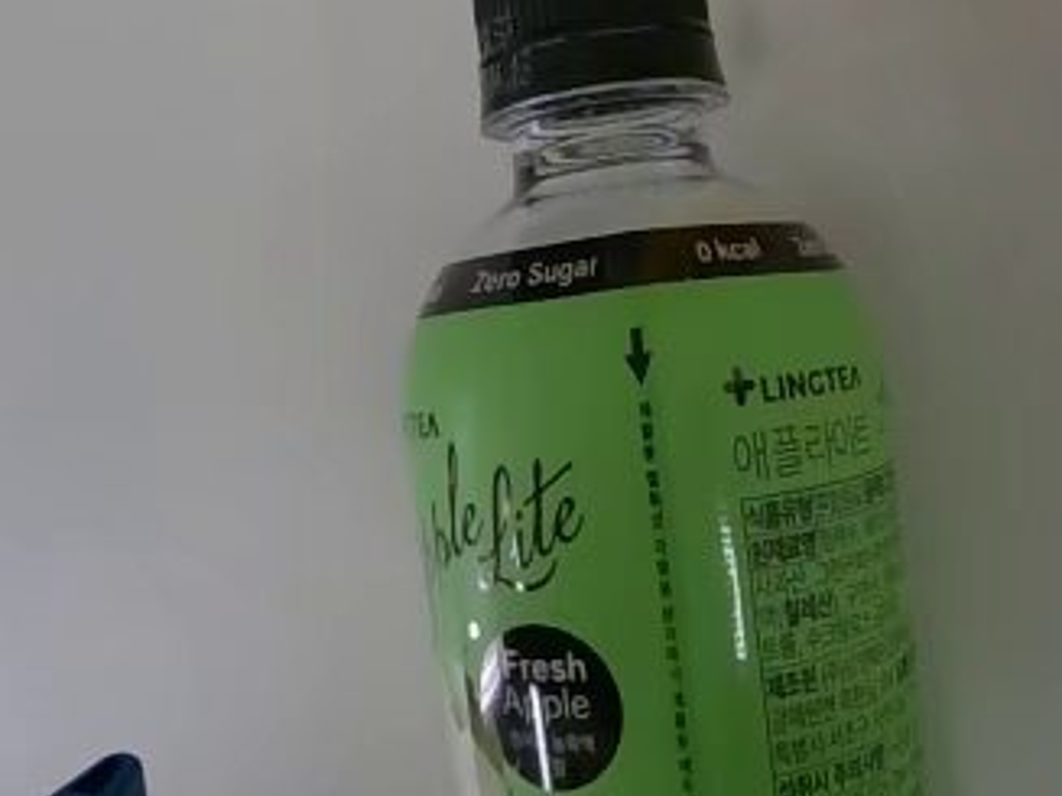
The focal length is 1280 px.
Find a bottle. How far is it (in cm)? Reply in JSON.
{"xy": [654, 475], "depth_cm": 14.0}
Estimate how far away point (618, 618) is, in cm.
14.1
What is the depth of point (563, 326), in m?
0.142
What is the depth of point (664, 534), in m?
0.140
